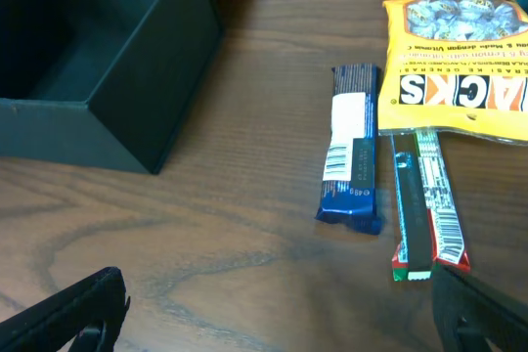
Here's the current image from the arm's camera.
(1) To set a sponge in the same half of the image as the part of the container @ [82, 68], should the robot put it in the right or left half?
Solution: left
(2) Which half of a mirrored copy of this photo contains the part of the container @ [82, 68], right or left?
Solution: right
